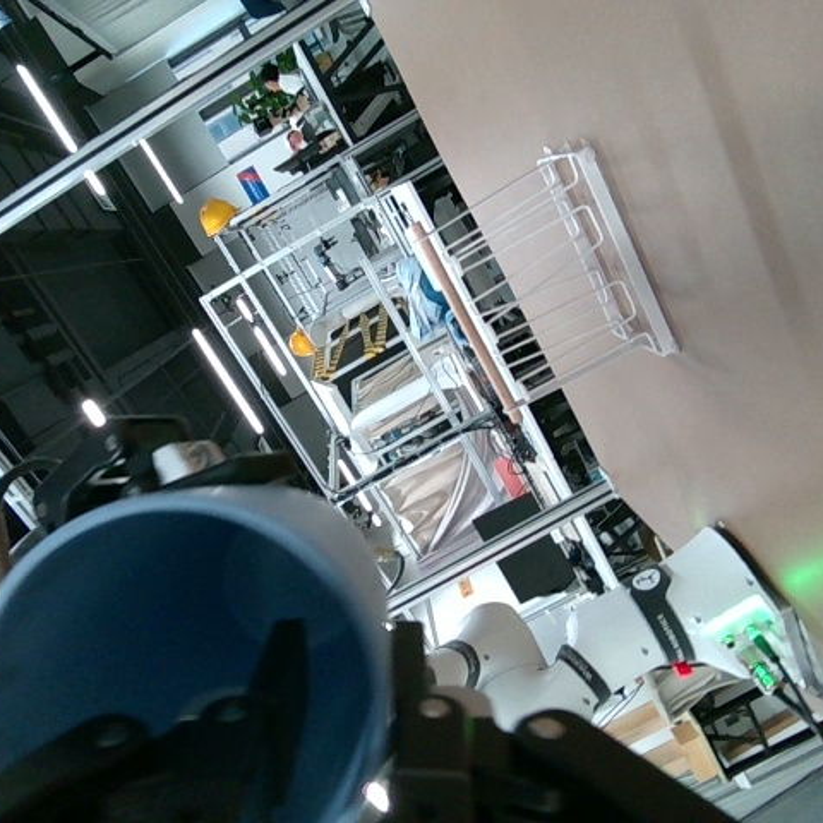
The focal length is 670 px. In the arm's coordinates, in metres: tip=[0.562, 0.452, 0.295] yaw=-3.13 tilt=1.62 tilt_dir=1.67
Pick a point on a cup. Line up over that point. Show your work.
Cup: at (163, 652)
Going straight down, the gripper lands at: (346, 655)
Offset right in the picture ≈ -0.015 m
Offset up in the picture ≈ -0.019 m
Picture right, in the arm's axes = (cos(yaw), sin(yaw)) = (cos(-3.13), sin(-3.13)) = (-1.000, -0.012)
Picture up, in the arm's axes = (-sin(yaw), cos(yaw)) = (0.012, -1.000)
Move = offset right × picture right + offset up × picture up = -0.015 × (-1.000, -0.012) + (-0.019) × (0.012, -1.000) = (0.015, 0.019) m
Goal = tip + move = (0.562, 0.452) + (0.015, 0.019) = (0.577, 0.471) m
Distance to move = √(0.015² + 0.019²) = 0.024 m
Lined up before moving (within 0.02 m)? 0.024 ≥ 0.02, so no
